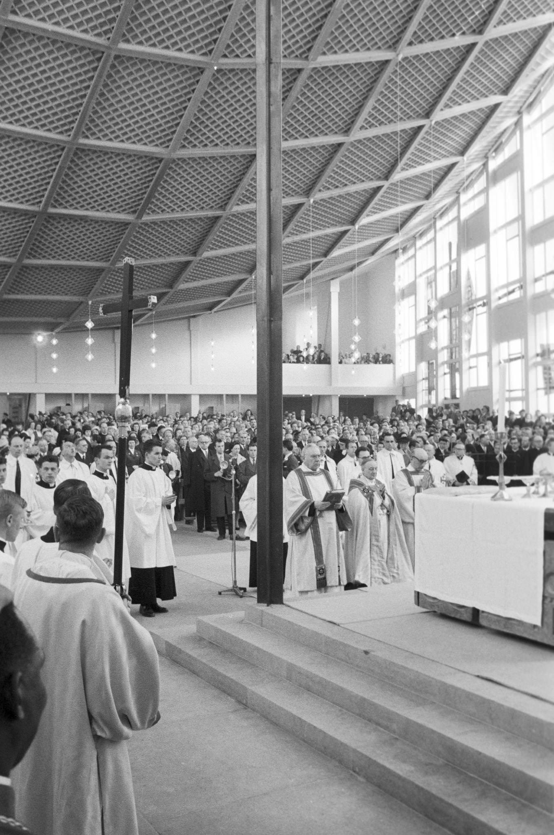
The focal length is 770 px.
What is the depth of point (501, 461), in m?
4.246
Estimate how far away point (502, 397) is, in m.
4.008
